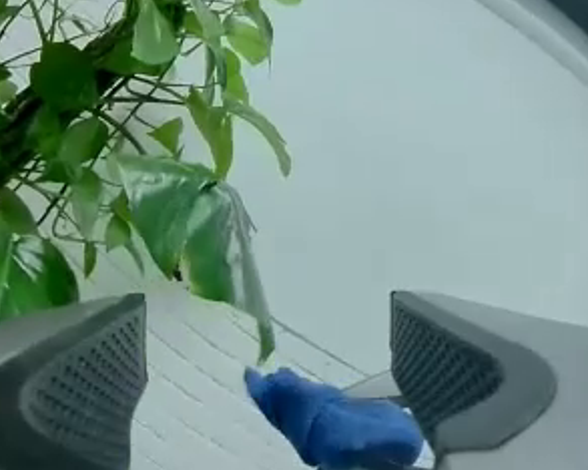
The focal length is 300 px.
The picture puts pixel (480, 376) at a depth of 6.0 cm.
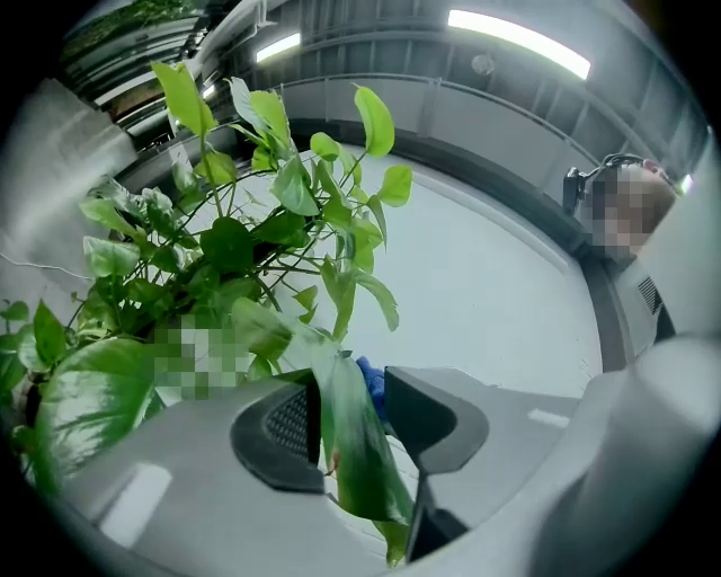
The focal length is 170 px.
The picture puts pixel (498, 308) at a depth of 71.0 cm.
